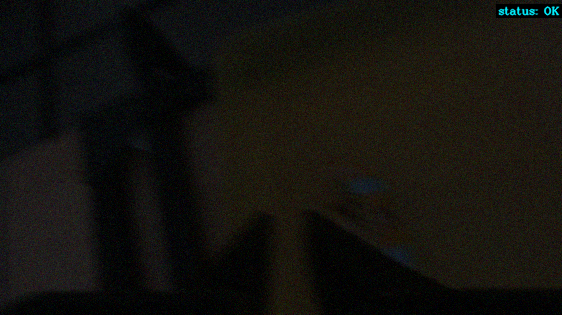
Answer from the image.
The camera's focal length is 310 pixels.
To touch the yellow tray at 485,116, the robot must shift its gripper 132 mm right, 19 mm up and 96 mm forward.
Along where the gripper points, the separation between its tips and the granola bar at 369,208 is 59 mm.
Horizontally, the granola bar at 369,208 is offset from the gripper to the right.
